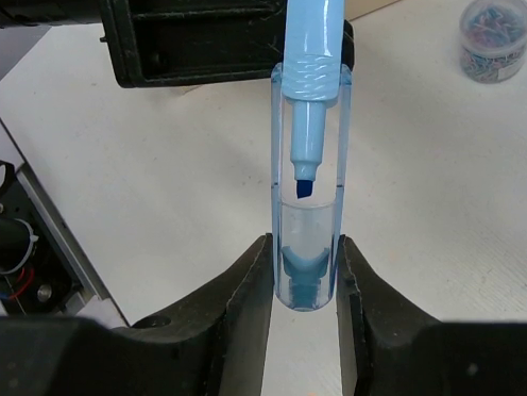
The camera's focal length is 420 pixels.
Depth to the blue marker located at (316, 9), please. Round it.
13 cm.

